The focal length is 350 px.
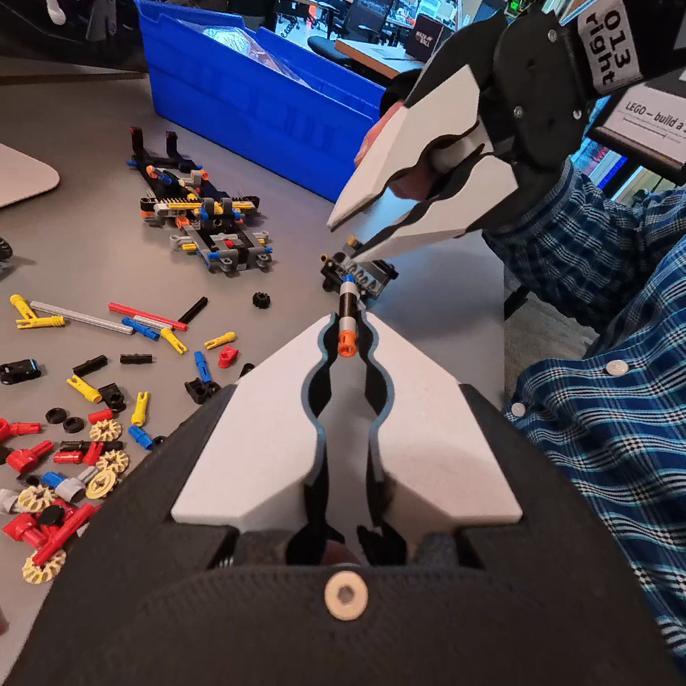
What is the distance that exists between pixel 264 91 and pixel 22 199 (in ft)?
0.832

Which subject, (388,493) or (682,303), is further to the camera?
(682,303)

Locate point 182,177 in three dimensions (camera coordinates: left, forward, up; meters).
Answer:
(0.165, 0.370, 0.170)

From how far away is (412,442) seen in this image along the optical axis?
3.01 inches

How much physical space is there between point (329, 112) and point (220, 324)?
27.2cm

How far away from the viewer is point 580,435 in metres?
0.217

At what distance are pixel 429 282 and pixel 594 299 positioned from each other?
168 mm

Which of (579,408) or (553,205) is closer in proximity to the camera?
(579,408)

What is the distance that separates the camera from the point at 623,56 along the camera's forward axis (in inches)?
6.53

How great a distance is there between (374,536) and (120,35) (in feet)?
2.217

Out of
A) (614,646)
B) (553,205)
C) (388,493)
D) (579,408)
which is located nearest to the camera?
(614,646)

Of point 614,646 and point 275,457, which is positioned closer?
point 614,646

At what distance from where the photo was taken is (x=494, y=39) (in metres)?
0.176

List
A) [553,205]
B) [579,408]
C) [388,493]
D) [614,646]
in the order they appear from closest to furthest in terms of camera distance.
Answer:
1. [614,646]
2. [388,493]
3. [579,408]
4. [553,205]

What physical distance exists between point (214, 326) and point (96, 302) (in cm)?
7.2

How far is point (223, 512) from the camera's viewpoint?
0.208ft

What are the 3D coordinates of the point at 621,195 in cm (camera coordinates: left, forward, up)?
(-234.0, 293.7, 122.7)

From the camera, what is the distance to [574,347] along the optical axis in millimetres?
2019

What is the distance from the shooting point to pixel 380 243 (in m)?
0.176

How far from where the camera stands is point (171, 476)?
0.070 metres

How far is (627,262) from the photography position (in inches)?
13.23

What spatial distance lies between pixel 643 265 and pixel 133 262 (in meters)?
0.447

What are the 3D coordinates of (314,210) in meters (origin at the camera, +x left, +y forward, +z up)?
(0.033, 0.415, 0.153)
